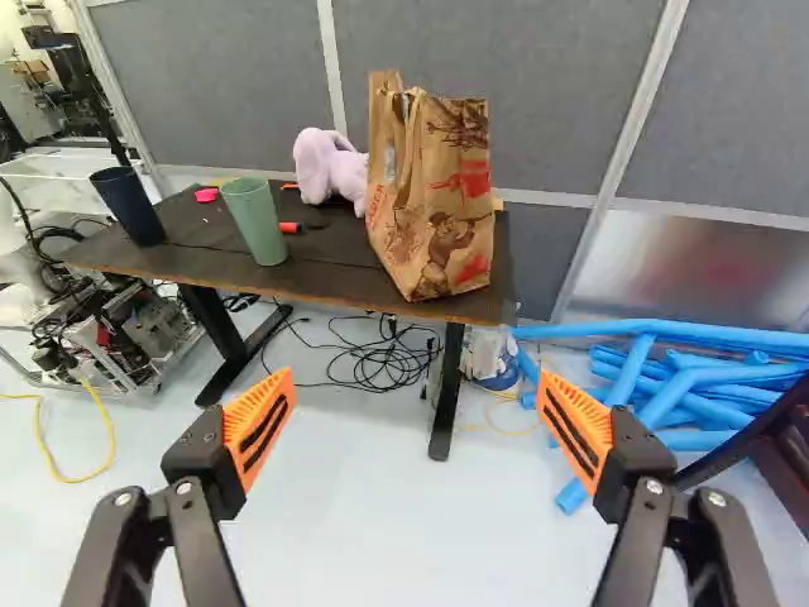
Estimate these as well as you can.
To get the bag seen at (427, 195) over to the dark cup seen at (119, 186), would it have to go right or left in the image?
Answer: left
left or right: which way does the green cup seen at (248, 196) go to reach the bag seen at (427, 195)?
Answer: right
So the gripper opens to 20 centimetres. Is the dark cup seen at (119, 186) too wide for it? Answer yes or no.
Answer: No.
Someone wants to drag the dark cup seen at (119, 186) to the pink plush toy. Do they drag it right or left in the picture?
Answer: right
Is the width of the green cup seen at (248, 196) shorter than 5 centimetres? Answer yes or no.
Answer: No.
